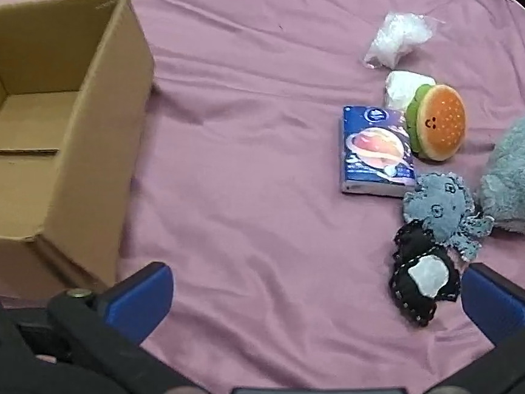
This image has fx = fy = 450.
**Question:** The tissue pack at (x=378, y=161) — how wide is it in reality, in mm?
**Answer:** 51 millimetres

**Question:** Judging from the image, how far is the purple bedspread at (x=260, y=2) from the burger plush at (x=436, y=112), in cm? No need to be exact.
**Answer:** 24 centimetres

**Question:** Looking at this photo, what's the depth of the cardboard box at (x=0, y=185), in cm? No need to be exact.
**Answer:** 29 centimetres

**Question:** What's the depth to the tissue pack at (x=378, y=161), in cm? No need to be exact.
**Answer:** 32 centimetres

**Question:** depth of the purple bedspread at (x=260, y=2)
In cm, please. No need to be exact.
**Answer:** 46 centimetres

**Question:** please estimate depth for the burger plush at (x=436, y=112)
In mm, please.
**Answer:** 337 millimetres

